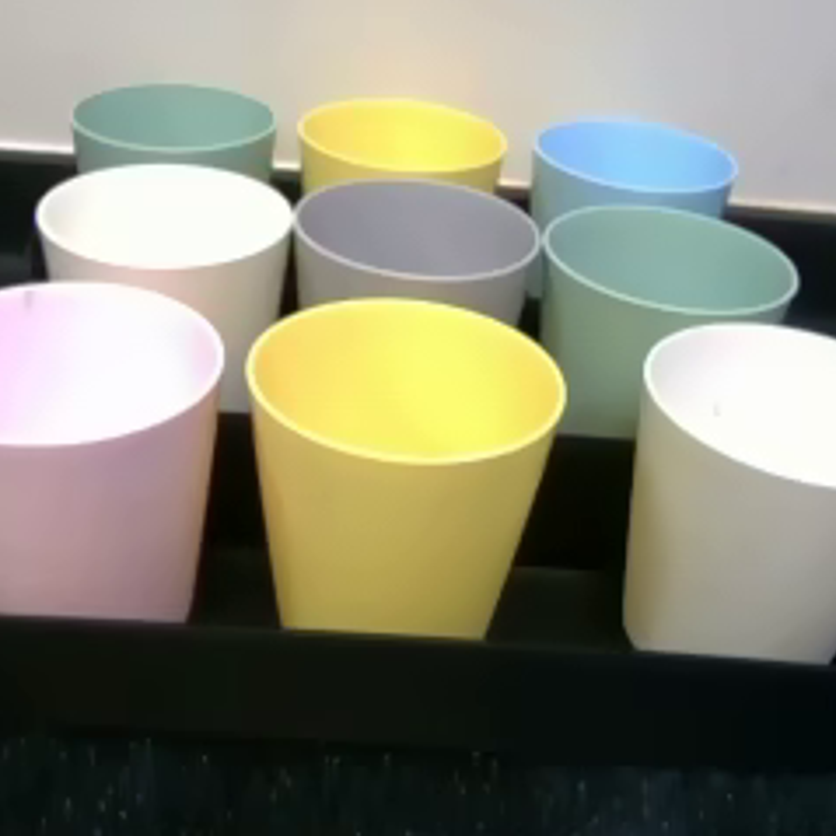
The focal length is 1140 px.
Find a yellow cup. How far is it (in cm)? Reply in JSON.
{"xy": [404, 390], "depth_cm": 32.4}
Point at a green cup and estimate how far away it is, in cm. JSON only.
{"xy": [662, 271], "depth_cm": 40.6}
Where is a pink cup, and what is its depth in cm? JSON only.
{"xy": [54, 376], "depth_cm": 30.4}
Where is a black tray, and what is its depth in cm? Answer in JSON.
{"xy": [543, 690], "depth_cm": 27.8}
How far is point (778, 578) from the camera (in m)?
0.282
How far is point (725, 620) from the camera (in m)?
0.294
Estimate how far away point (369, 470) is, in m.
0.257
